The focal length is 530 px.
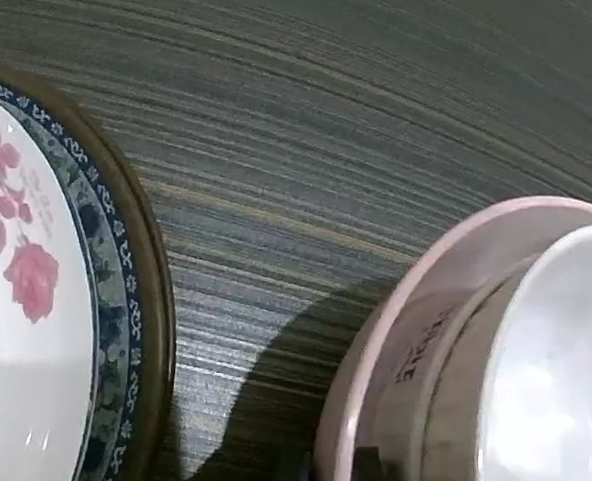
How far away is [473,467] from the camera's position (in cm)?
8.7

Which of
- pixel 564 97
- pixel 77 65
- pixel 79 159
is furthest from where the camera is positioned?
pixel 564 97

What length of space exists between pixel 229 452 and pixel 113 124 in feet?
0.40

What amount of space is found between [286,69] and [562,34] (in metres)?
0.19

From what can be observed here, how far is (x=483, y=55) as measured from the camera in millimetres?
254

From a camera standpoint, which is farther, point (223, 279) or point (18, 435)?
point (223, 279)

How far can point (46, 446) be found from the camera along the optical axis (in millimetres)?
128

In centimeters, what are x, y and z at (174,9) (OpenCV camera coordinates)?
(-5.2, -9.9, 20.7)

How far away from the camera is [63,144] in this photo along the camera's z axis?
0.15 metres

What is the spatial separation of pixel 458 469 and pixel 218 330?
9.9 centimetres

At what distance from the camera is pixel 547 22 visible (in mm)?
286

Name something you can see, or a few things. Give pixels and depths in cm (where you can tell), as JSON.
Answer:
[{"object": "nested patterned bowl", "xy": [427, 363]}, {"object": "blue-patterned plate", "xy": [107, 276]}, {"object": "pink bowl", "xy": [341, 414]}, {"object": "dark table", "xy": [341, 26], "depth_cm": 23.0}]

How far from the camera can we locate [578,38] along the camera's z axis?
29.4 centimetres

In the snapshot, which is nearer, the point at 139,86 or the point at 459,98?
the point at 139,86

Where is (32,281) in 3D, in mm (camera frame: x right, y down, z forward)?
(-76, 9, 140)

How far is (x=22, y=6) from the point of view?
7.42 inches

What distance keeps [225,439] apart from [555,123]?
0.740 ft

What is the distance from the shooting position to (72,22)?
192 millimetres
